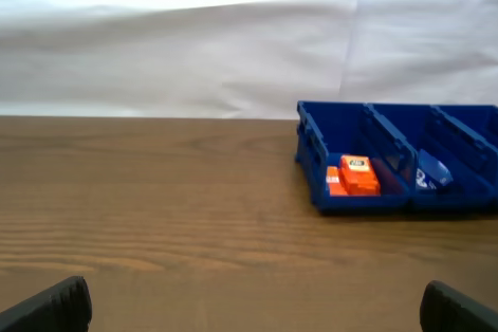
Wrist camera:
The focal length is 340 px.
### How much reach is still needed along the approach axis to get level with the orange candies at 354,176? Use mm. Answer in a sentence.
The remaining forward travel before the fingers are even with the orange candies at 354,176 is 301 millimetres.

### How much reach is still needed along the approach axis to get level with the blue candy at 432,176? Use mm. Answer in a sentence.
The remaining forward travel before the fingers are even with the blue candy at 432,176 is 315 millimetres.

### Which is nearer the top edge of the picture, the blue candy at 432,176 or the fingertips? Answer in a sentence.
The blue candy at 432,176 is nearer the top of the picture than the fingertips.

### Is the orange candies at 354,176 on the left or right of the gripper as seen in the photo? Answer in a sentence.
Relative to the gripper, the orange candies at 354,176 is on the right.

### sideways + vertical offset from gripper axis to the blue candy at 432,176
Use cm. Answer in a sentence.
The gripper should go 20.5 centimetres to the right and 11.4 centimetres down.

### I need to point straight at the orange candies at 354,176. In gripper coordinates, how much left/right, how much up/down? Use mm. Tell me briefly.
Shift 107 millimetres to the right and 110 millimetres down.

